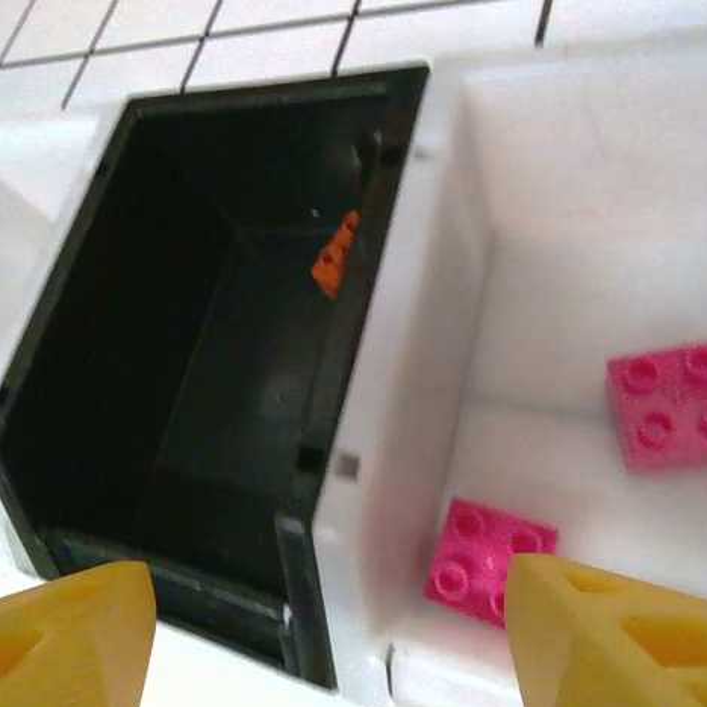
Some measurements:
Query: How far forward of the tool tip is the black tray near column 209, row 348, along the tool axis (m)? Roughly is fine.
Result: 0.17
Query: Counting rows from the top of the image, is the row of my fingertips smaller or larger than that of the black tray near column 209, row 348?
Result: larger
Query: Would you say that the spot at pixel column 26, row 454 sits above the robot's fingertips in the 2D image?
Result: yes
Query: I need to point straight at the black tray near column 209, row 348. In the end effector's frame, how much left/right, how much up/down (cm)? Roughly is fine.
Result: left by 5, down by 4
